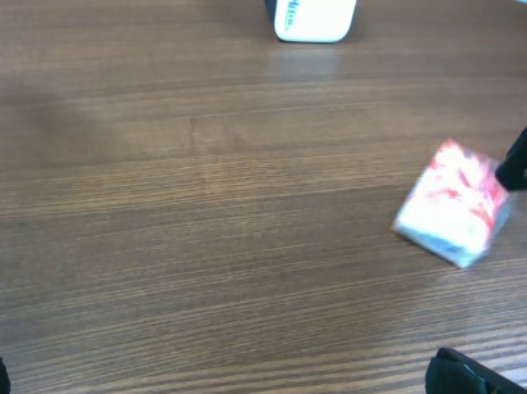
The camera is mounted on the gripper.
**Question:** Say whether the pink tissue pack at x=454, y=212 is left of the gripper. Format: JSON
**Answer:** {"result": false}

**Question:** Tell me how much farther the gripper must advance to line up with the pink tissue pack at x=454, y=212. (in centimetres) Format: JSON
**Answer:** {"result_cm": 18.0}

